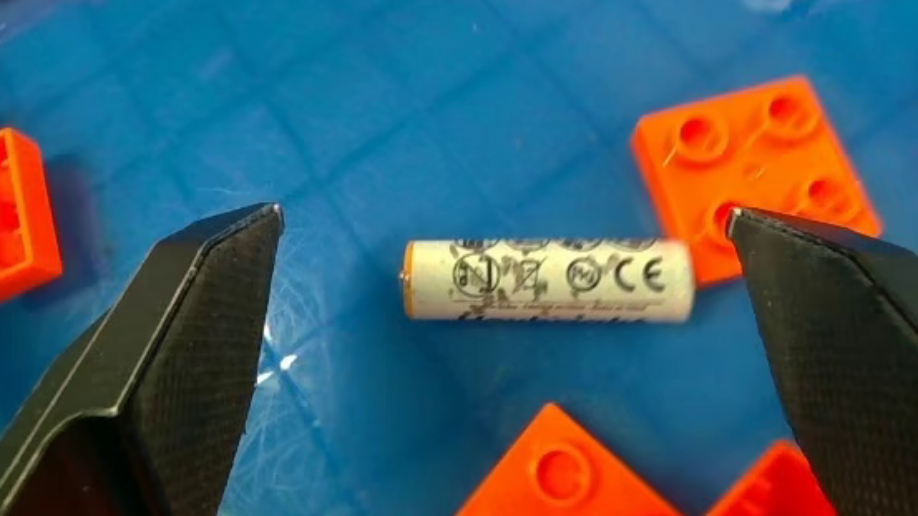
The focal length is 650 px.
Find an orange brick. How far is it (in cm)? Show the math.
Location: (756, 175)
Opposite edges: (655, 207), (844, 149)
Apparent size = sqrt((844 - 655)^2 + (207 - 149)^2) = 198 px
Real size ≈ 3.3 cm
Depth = focal length * real size / apparent size = 650 * 3.3 / 198 = 10.8 cm
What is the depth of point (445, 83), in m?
0.137
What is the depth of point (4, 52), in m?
0.154
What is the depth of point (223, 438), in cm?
7.4
